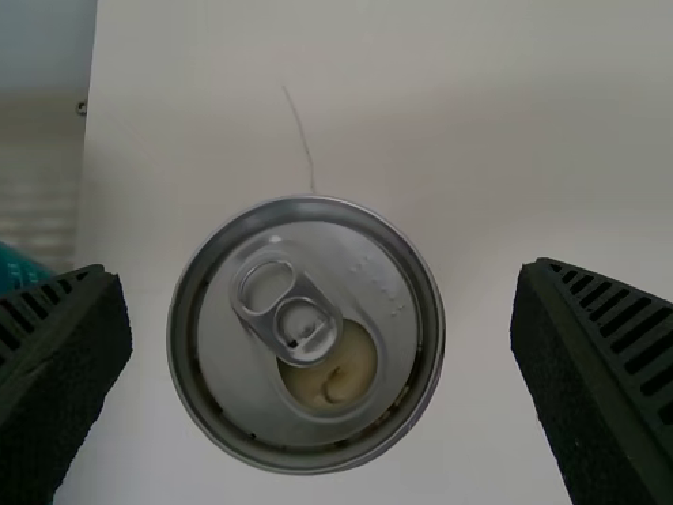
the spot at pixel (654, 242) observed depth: 26.2 cm
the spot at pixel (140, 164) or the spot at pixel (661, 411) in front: the spot at pixel (661, 411)
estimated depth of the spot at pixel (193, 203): 27.7 cm
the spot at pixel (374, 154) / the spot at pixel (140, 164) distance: 12.4 cm
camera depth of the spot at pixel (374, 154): 27.8 cm
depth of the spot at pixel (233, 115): 28.6 cm
